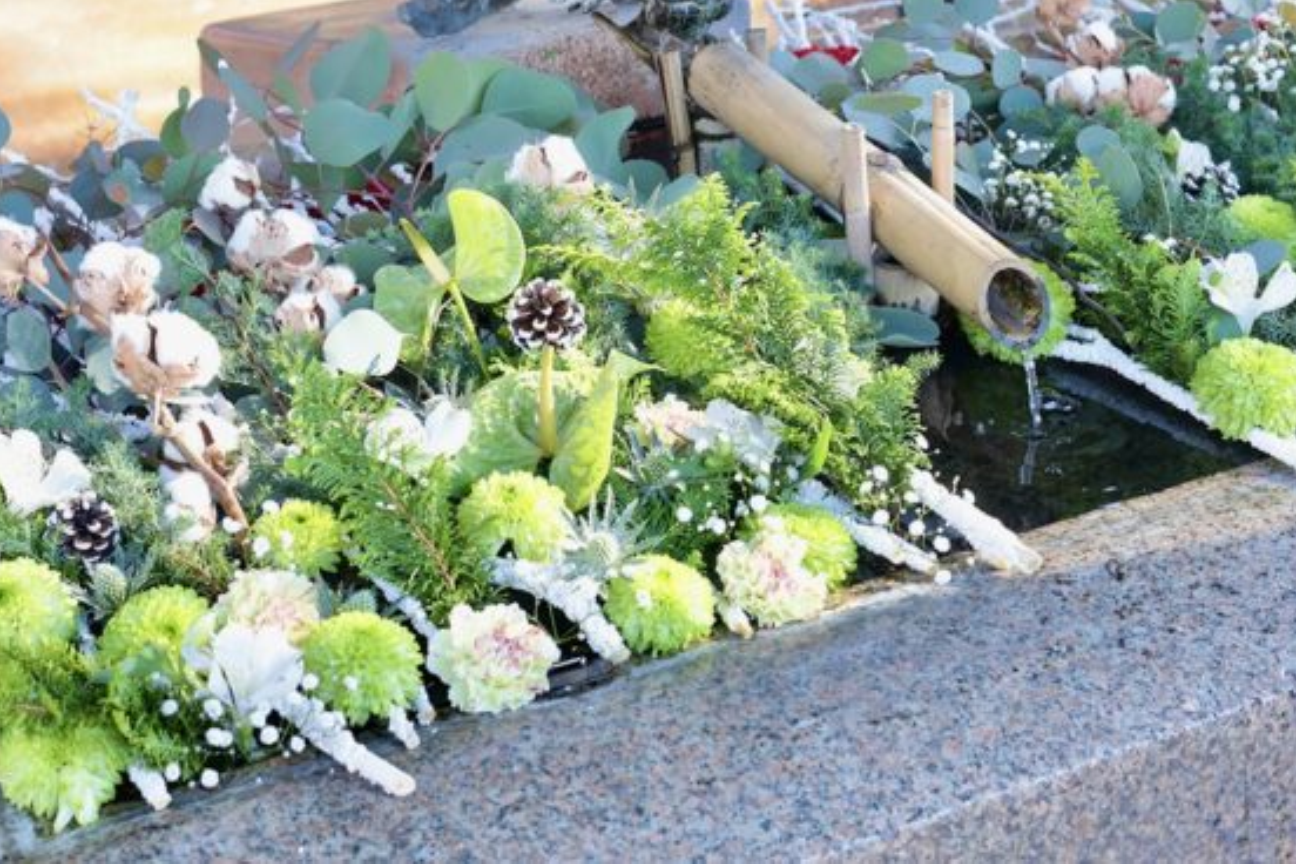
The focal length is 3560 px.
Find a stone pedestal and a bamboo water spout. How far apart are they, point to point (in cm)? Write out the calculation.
Stone pedestal: pixel (489, 36), depth ~ 240.2 cm
Bamboo water spout: pixel (891, 193), depth ~ 211.9 cm
Offset in the image plane ~ 27.9 cm
Depth offset = 240.2 - 211.9 = 28.3 cm
Distance = sqrt(offset in the image plane**2 + depth offset**2) = sqrt(27.9**2 + 28.3**2) = 39.7 cm
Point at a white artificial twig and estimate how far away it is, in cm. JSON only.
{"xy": [1189, 405], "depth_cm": 209.5}
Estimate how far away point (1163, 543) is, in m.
1.956
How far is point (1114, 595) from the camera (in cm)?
190.6
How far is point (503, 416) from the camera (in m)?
1.958
